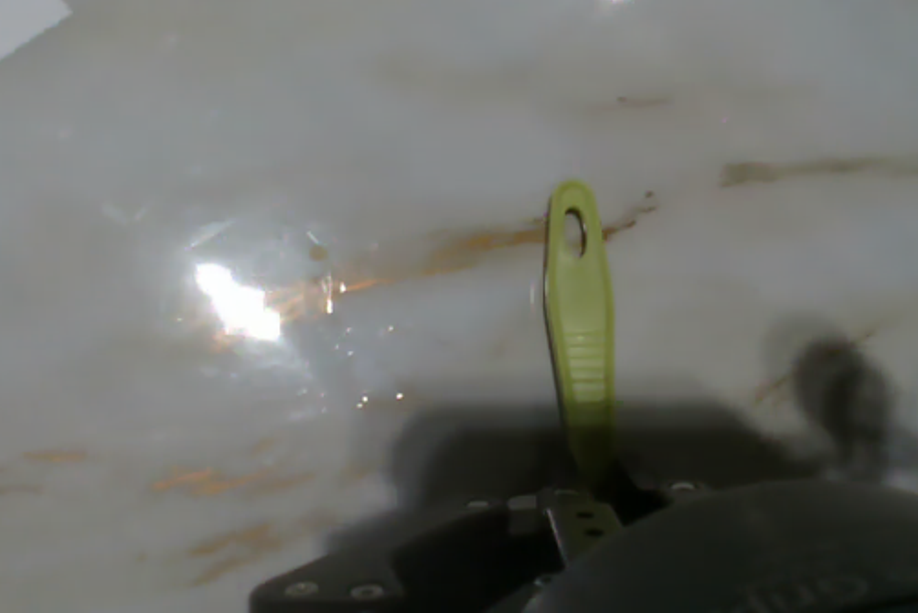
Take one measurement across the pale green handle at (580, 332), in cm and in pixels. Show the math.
Actual size ~ 1.7 cm
Endpoints: (548, 335), (612, 331)
Size in the image = sqrt((612 - 548)**2 + (335 - 331)**2) = 64 px
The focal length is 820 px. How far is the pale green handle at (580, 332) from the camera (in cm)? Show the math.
Depth = focal length * actual size / size in the image = 820 * 1.7 / 64 = 21.8 cm
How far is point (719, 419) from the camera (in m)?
0.227
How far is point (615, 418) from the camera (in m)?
0.218
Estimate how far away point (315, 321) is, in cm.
21.4
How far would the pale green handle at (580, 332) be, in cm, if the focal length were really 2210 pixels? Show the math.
Depth = focal length * actual size / size in the image = 2210 * 1.7 / 64 = 58.7 cm
